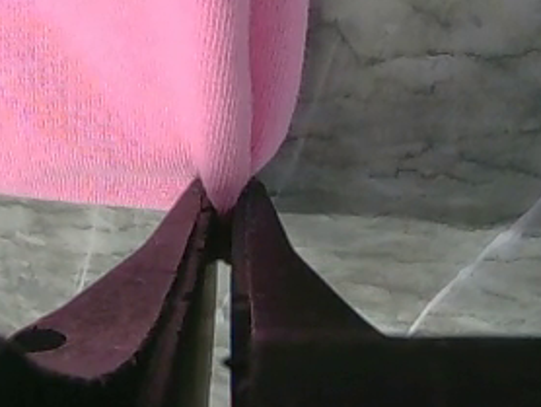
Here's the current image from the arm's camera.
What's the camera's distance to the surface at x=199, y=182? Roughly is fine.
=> roughly 0.14 m
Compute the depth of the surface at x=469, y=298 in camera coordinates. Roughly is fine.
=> roughly 0.16 m
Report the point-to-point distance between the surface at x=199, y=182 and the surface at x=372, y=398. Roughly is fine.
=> roughly 0.11 m
